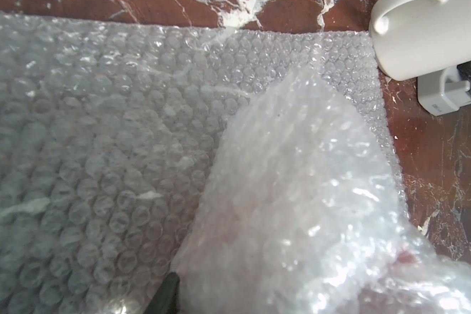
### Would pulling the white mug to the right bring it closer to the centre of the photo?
no

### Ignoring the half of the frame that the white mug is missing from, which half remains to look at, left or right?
right

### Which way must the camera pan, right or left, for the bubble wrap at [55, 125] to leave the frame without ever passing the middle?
right

